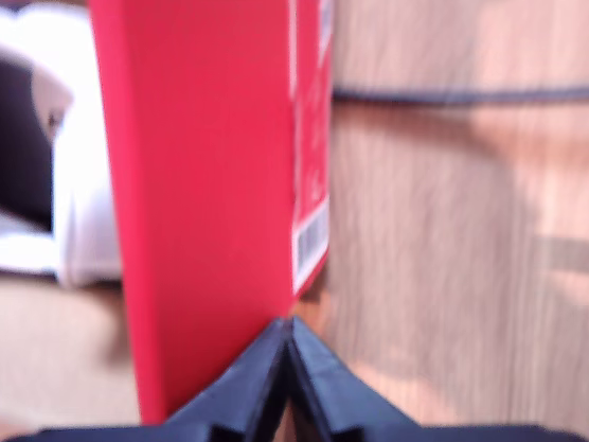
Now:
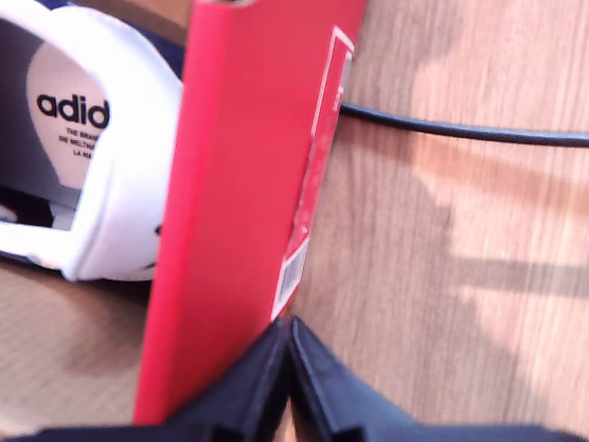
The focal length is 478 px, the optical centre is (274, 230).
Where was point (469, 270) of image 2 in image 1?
[456, 267]
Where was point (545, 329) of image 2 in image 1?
[539, 319]
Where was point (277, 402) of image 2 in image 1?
on the gripper
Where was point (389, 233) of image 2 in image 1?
[373, 237]
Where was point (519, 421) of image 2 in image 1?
[525, 411]
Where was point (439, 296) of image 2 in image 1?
[429, 294]
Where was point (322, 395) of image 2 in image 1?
on the gripper
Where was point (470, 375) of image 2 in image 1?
[470, 369]
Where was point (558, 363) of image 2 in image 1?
[557, 351]
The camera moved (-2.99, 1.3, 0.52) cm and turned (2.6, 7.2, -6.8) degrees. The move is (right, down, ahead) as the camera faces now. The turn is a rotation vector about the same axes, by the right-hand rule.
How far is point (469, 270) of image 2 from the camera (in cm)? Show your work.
Match in image 1: (456, 267)
Lens distortion: small
Without the rotation = (456, 267) rotated by (-2.6, -7.2, 6.8) degrees = (384, 304)
Shift in x = 384 - 469 = -85 px
Pixels from centre = 384 - 274 = 110 px
Depth = (focal length · move right - pixels from centre · move ahead) / shift = (478 · (-2.99) - 110 · 0.52) / (-85) = (-1429.22 - 57.2) / (-85) = -1486.42 / (-85) = 17.5 cm
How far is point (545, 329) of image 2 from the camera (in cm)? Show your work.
Match in image 1: (539, 319)
Lens distortion: small
Without the rotation = (539, 319) rotated by (-2.6, -7.2, 6.8) degrees = (455, 362)
Shift in x = 455 - 545 = -90 px
Pixels from centre = 455 - 274 = 181 px
Depth = (focal length · move right - pixels from centre · move ahead) / shift = (478 · (-2.99) - 181 · 0.52) / (-90) = (-1429.22 - 94.12) / (-90) = -1523.34 / (-90) = 16.9 cm
